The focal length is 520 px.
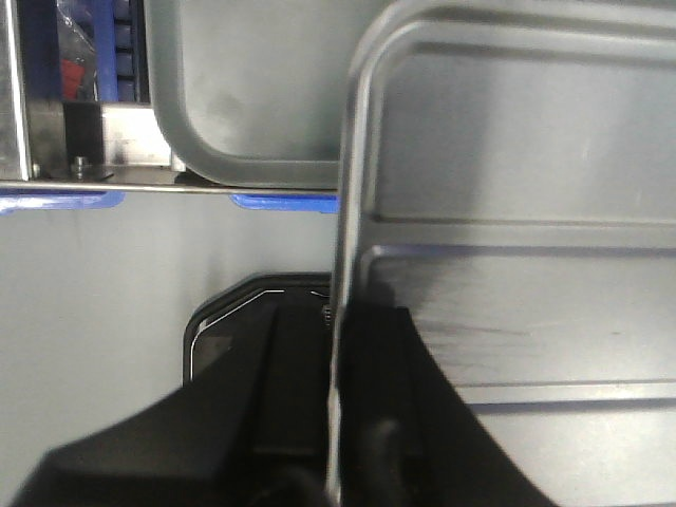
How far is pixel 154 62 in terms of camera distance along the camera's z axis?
0.755 feet

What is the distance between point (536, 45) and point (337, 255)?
0.214 feet

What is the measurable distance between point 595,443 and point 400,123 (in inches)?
4.41

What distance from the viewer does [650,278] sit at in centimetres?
13.9

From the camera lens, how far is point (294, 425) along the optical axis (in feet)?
0.254

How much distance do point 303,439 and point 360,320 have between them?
0.037 m

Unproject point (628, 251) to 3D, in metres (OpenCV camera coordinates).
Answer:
(0.078, 0.006, 0.136)

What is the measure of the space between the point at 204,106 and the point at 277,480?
0.658ft

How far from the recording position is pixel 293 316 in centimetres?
10.8

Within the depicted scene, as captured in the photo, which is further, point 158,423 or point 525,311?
point 525,311

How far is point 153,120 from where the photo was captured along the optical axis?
0.835 feet

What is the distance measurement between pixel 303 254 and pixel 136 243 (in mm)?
307

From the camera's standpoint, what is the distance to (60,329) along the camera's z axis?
3.213ft

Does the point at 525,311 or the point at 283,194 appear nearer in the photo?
the point at 525,311

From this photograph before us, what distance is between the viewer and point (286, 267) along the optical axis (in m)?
0.998

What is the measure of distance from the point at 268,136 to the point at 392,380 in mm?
180

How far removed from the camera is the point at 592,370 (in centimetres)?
14.6

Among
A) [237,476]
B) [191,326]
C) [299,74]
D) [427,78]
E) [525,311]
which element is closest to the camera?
[237,476]

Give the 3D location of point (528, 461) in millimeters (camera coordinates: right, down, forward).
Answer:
(59, 67, 153)

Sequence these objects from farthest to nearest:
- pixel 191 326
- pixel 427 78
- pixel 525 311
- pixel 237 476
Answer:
pixel 191 326
pixel 525 311
pixel 427 78
pixel 237 476

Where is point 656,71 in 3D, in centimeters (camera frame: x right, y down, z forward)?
(7.7, -3.7, 12.3)

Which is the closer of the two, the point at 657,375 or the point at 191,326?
the point at 657,375

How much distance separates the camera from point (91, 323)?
980 millimetres
